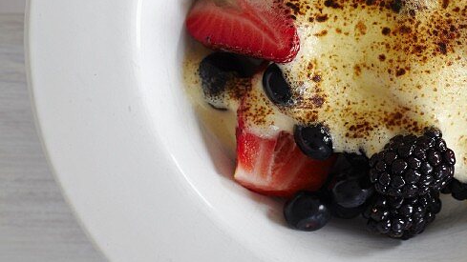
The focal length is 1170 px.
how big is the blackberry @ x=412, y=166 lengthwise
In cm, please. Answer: 2.5 cm
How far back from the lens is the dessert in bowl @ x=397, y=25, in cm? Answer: 34.4 cm
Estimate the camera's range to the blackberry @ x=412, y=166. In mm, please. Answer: 327 mm
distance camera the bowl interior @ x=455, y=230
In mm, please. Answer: 355 mm
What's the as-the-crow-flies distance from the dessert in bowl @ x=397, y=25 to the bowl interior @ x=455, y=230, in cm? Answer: 6.6 cm
